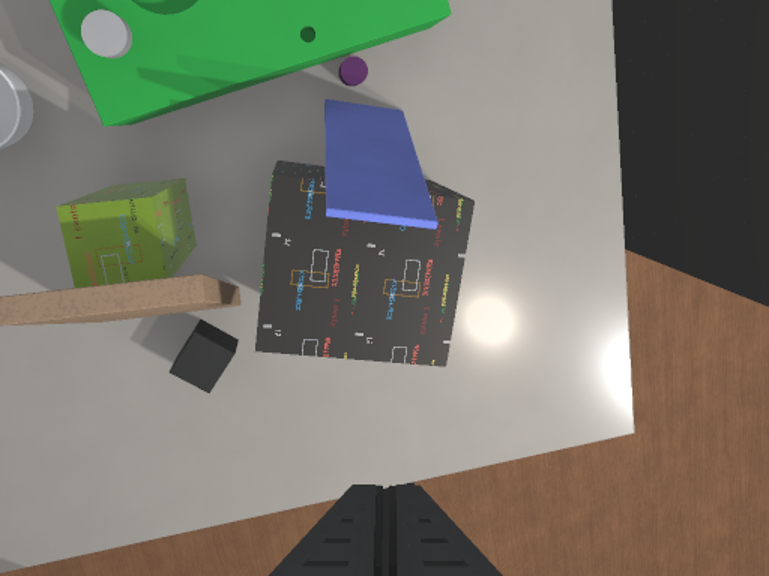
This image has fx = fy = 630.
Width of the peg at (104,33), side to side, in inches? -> 1
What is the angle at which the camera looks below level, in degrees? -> 73
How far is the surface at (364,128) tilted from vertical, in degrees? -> 20
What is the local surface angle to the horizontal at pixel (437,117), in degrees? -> 0
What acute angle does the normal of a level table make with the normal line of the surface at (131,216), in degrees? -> 0
